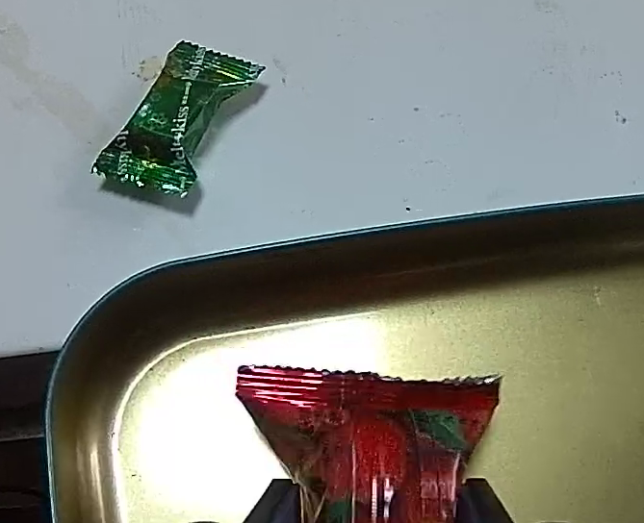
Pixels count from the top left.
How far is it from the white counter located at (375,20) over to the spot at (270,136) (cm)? It's about 6.5 cm.
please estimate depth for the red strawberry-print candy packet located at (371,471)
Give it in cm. It's about 13.7 cm away.
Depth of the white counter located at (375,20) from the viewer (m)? Maybe 0.258 m.
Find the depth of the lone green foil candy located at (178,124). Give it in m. I'd estimate 0.220 m.
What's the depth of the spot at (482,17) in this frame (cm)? Close to 26.1 cm.
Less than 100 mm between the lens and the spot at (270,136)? no
